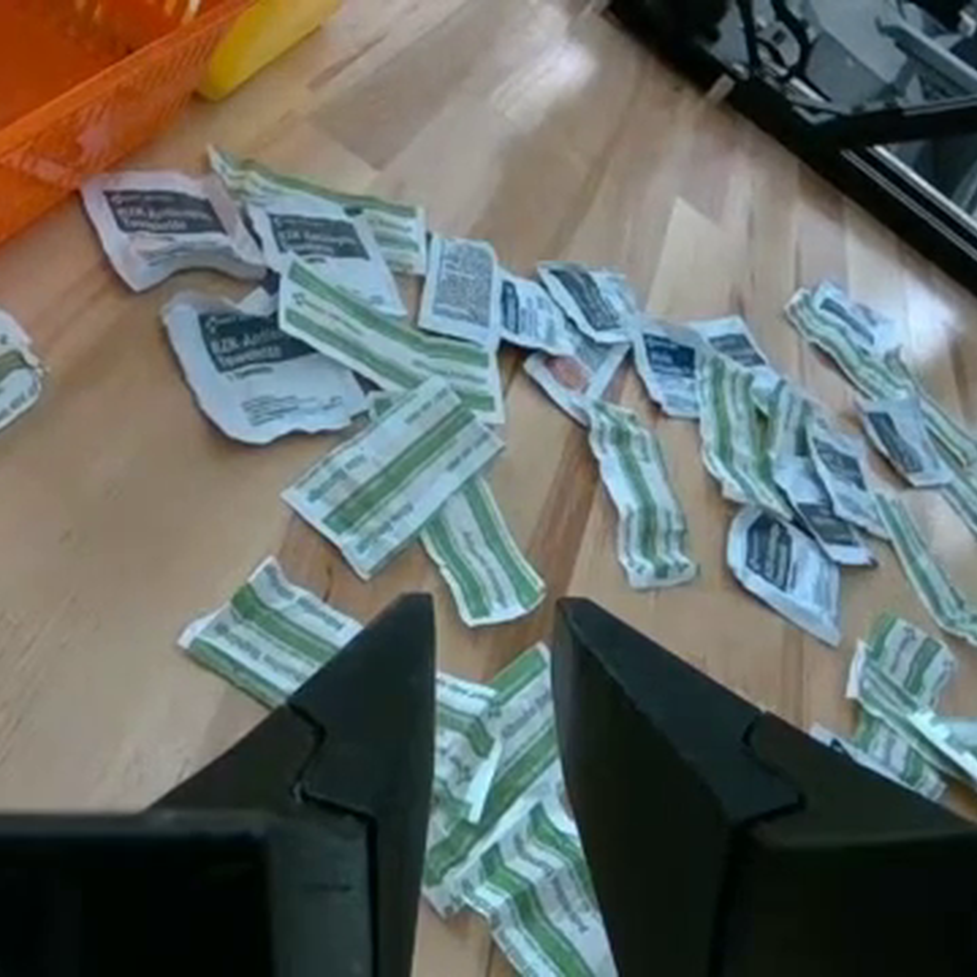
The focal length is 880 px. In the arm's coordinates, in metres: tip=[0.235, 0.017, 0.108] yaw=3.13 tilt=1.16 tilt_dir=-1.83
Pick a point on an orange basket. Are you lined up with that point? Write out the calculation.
Orange basket: at (17, 71)
Going straight down, the gripper lands at: (202, 909)
Gap right in the image ≈ -0.115 m
Gap up in the image ≈ 0.246 m
Image right, in the arm's axes = (cos(yaw), sin(yaw)) = (cos(3.13), sin(3.13)) = (-1.000, 0.012)
Image up, in the arm's axes = (-sin(yaw), cos(yaw)) = (-0.012, -1.000)
Move = gap right · image right + gap up · image up = -0.115 · (-1.000, 0.012) + 0.246 · (-0.012, -1.000) = (0.112, -0.247) m
Goal = tip + move = (0.235, 0.017) + (0.112, -0.247) = (0.347, -0.230) m
Distance to move = √(0.112² + (-0.247)²) = 0.271 m
Lined up (within 0.02 m)? 0.271 ≥ 0.02, so no
